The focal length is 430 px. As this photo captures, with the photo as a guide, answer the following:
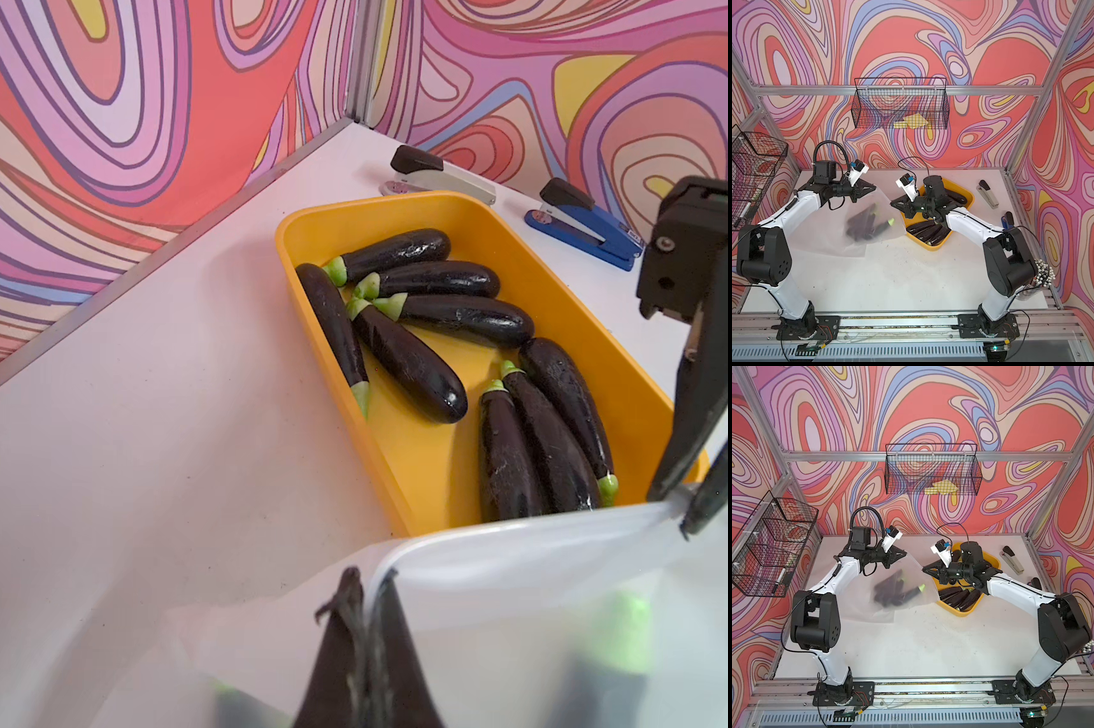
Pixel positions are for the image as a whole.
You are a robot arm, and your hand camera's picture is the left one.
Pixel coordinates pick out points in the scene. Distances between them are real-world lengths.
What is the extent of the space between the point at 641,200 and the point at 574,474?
0.507 m

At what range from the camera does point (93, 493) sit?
0.981 feet

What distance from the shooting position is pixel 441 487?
34.0 cm

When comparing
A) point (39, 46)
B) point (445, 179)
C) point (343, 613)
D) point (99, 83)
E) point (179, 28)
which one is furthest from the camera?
point (445, 179)

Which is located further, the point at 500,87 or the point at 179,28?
the point at 500,87

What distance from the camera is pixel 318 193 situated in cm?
55.0

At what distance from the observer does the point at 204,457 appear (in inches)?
12.82

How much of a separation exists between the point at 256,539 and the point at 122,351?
0.643 ft

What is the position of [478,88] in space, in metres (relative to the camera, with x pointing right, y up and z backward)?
(0.174, 0.392, -0.639)

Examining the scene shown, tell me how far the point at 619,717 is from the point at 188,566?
28.6 cm

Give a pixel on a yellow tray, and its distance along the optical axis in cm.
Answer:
(408, 204), 44.8 cm

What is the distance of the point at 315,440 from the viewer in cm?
34.8

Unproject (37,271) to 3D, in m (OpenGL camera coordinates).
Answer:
(-0.280, 0.074, -0.360)

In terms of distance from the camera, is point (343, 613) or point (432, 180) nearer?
point (343, 613)

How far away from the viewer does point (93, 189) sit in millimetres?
374

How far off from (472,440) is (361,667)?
313 millimetres

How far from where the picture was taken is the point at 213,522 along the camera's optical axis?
30.0 centimetres

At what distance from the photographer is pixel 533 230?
585 mm
